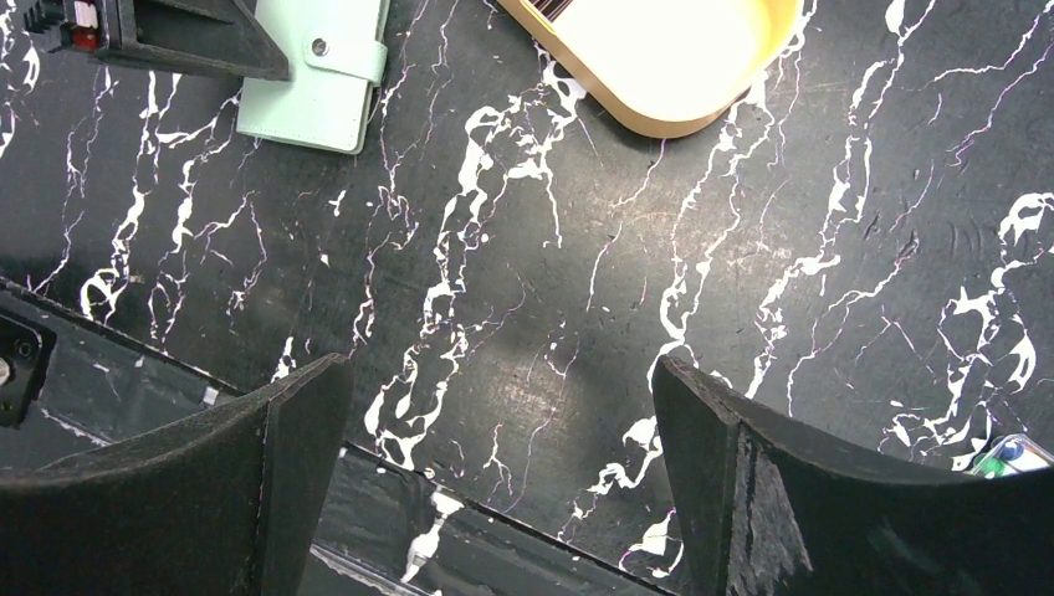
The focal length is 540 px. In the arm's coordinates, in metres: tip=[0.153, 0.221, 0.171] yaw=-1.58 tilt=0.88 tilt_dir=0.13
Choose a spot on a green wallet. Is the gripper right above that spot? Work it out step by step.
Green wallet: at (308, 112)
Spot straight below the gripper: (556, 332)
Error right in the picture ≈ -0.136 m
Error up in the picture ≈ 0.125 m
Picture right, in the arm's axes = (cos(yaw), sin(yaw)) = (cos(-1.58), sin(-1.58)) = (-0.009, -1.000)
Picture up, in the arm's axes = (-sin(yaw), cos(yaw)) = (1.000, -0.009)
Move = error right × picture right + error up × picture up = -0.136 × (-0.009, -1.000) + 0.125 × (1.000, -0.009) = (0.126, 0.135) m
Target = tip + move = (0.153, 0.221) + (0.126, 0.135) = (0.279, 0.356) m
Length of the move = √(0.126² + 0.135²) = 0.185 m
Lined up (within 0.02 m)? 0.185 ≥ 0.02, so no
